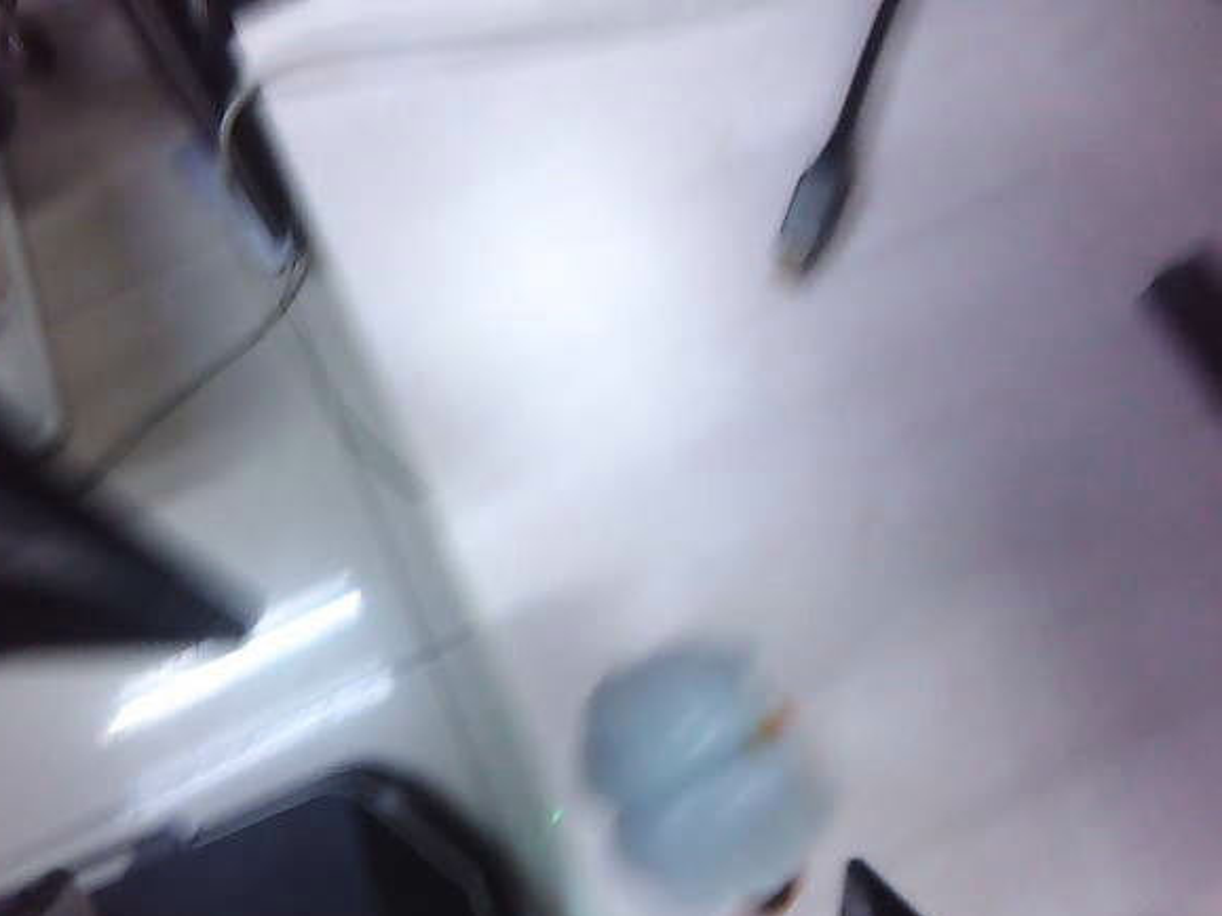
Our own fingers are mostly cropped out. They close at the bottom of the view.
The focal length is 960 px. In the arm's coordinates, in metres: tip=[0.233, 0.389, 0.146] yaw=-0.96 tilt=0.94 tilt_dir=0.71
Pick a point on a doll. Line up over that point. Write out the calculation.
Doll: at (705, 779)
Where the gripper would land: (595, 889)
Gap right in the image ≈ 0.024 m
Gap up in the image ≈ 0.015 m
Image right, in the arm's axes = (cos(yaw), sin(yaw)) = (cos(-0.96), sin(-0.96)) = (0.574, -0.819)
Image up, in the arm's axes = (-sin(yaw), cos(yaw)) = (0.819, 0.574)
Move = gap right · image right + gap up · image up = 0.024 · (0.574, -0.819) + 0.015 · (0.819, 0.574) = (0.026, -0.011) m
New position = tip + move = (0.233, 0.389) + (0.026, -0.011) = (0.259, 0.378) m
Length of the move = √(0.026² + (-0.011)²) = 0.028 m
Lined up before moving (within 0.02 m)? 0.028 ≥ 0.02, so no
